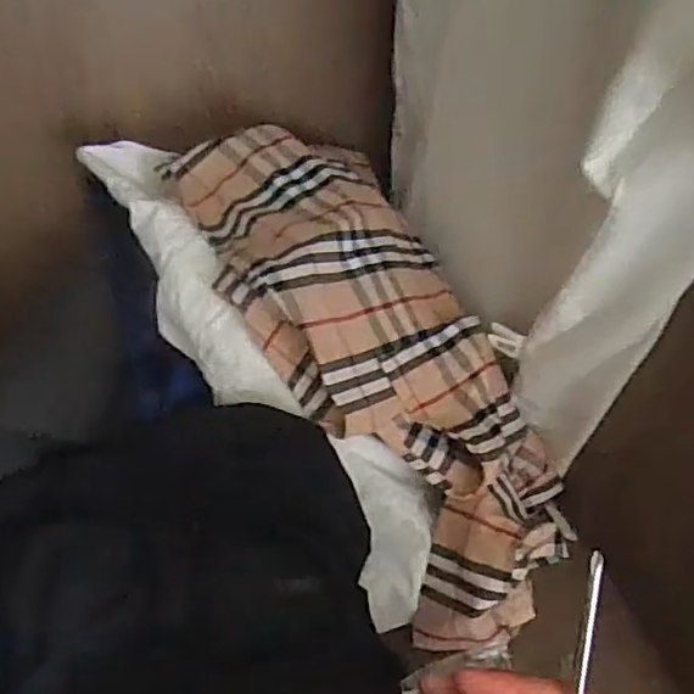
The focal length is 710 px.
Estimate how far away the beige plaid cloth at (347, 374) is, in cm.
50.7
